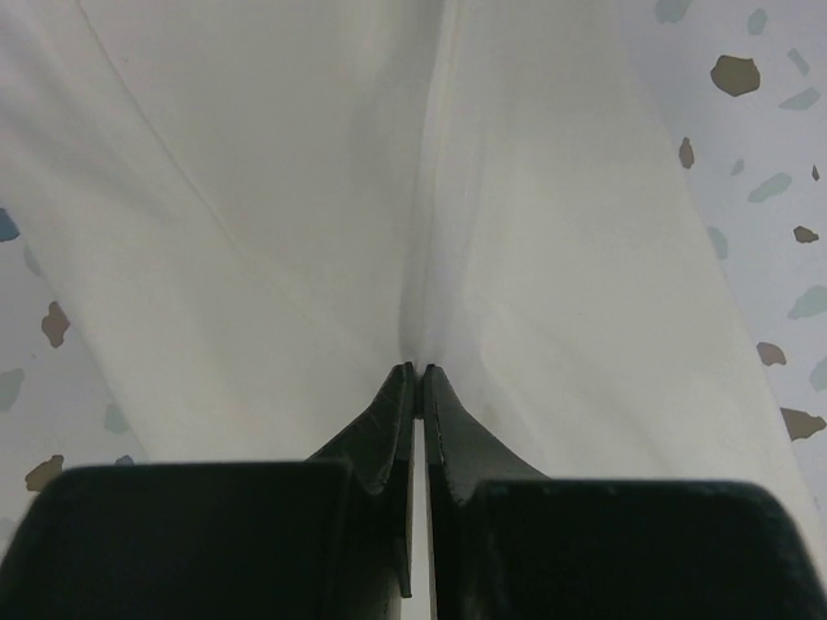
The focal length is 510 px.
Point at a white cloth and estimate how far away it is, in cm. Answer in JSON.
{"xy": [274, 200], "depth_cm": 18.8}
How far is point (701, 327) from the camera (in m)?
0.198
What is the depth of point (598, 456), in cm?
20.6
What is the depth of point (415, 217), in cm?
19.0
